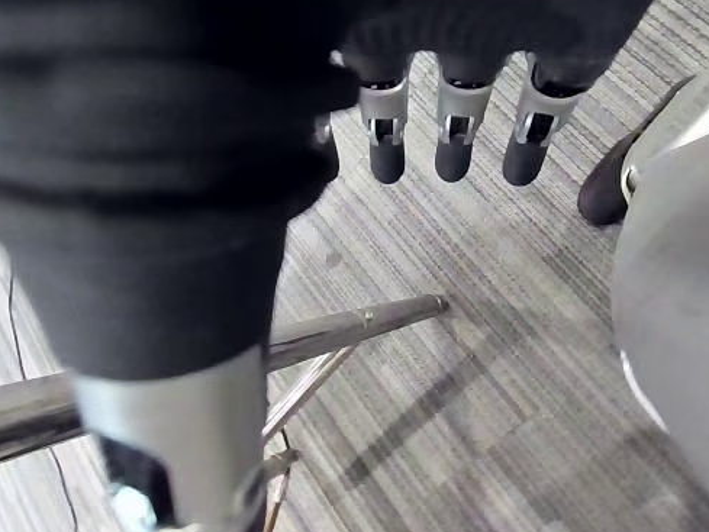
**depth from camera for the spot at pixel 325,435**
72.0 centimetres

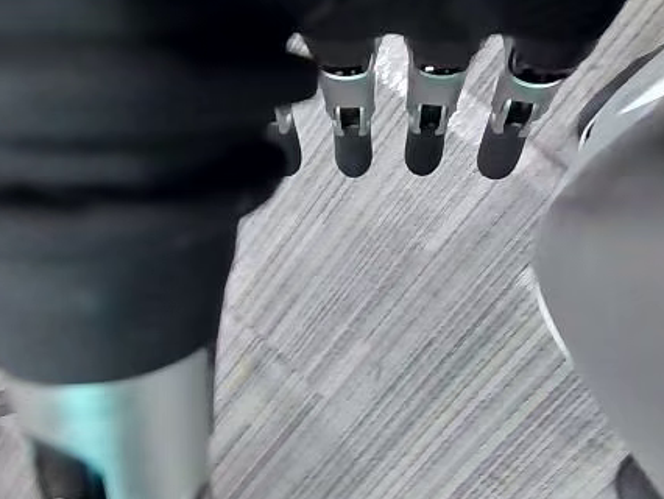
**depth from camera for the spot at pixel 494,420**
54.1 centimetres

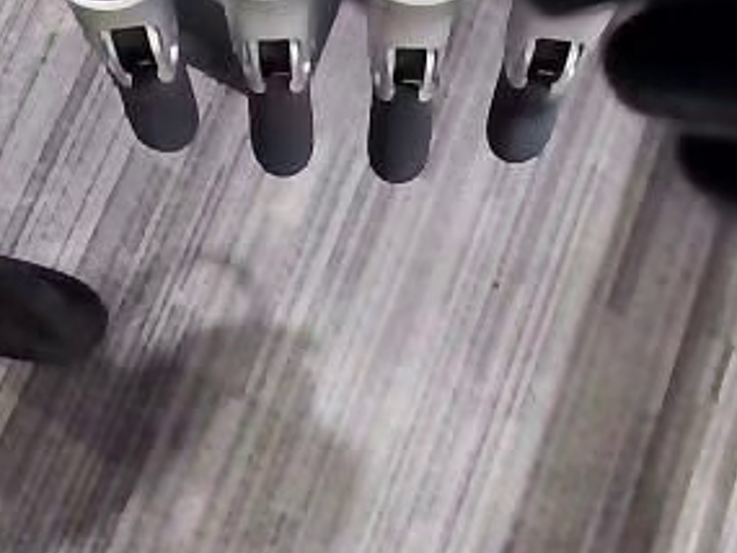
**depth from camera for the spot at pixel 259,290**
59.3 centimetres

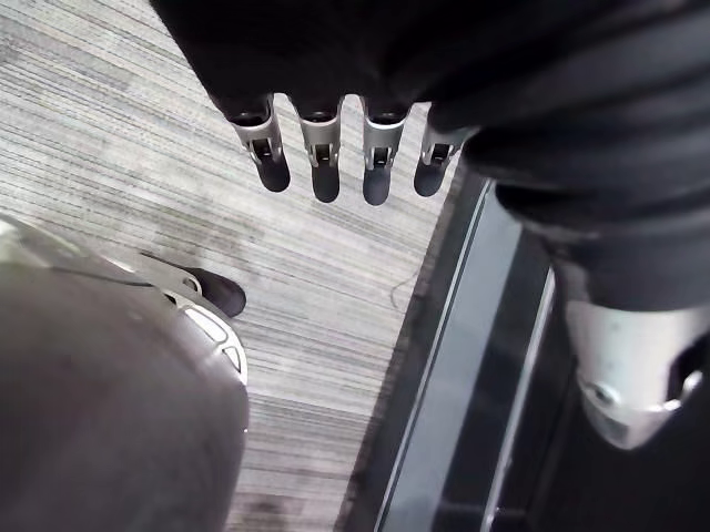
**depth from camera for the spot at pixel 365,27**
6.2 centimetres

